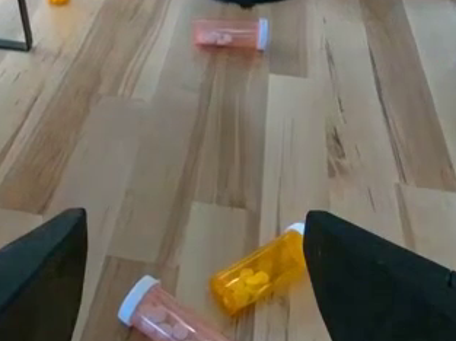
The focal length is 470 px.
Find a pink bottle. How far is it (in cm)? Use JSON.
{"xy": [181, 327], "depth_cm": 23.7}
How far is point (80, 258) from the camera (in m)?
0.098
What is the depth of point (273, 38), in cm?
43.4
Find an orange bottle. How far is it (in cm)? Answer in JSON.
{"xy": [260, 271], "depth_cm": 26.3}
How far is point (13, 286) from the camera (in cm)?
6.7
